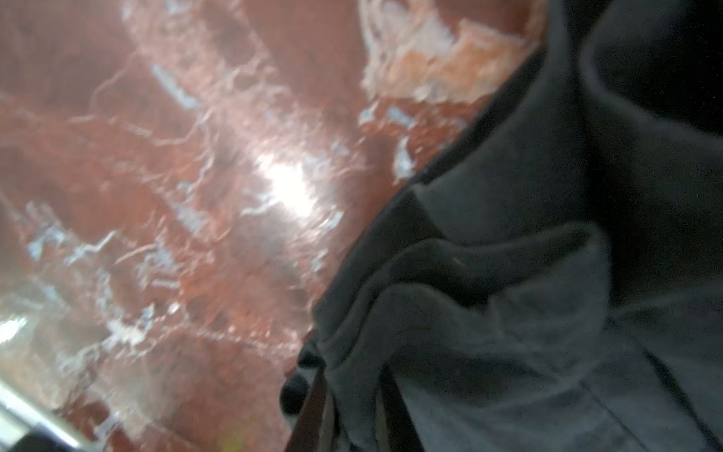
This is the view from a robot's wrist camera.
For this image, determine the depth of point (100, 255).
1: 197 millimeters
2: 96 millimeters
2
Which has the larger distance to the camera, point (503, 87) or point (155, 395)?
1: point (155, 395)
2: point (503, 87)
1
Which of the two, point (389, 432) or point (81, 279), is further from the camera?
1: point (81, 279)
2: point (389, 432)
1
Please determine how far apart point (164, 241) and point (480, 53) are.
1: 324 millimeters
2: 584 millimeters
3: 100 millimeters
4: 180 millimeters
3
Find the distance between point (164, 241) and the camera.
1: 91 millimeters
2: 47 millimeters
1
How much distance separates the camera from point (480, 53)?
1: 45 millimeters
2: 88 millimeters
3: 62 millimeters
3
Between point (155, 395) and point (503, 87), how far is it?
1: 61 millimeters
2: 99 millimeters
3: 38 millimeters
4: 159 millimeters
4
